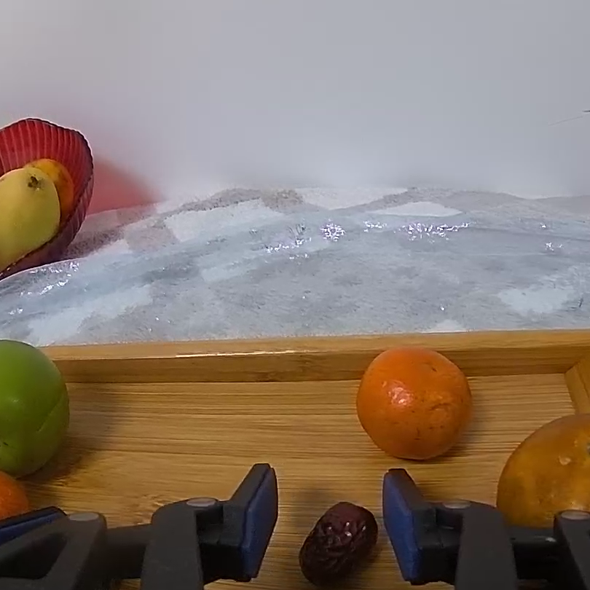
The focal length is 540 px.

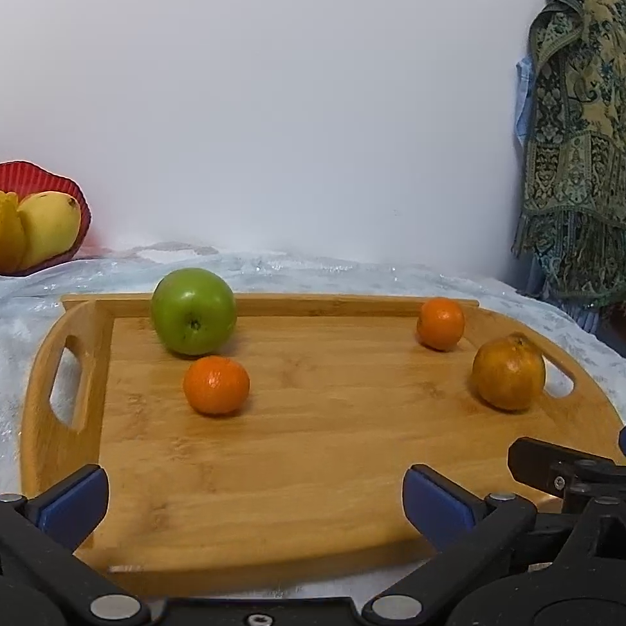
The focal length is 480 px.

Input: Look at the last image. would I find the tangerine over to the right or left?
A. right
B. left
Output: B. left
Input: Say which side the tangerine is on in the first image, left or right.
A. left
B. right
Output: B. right
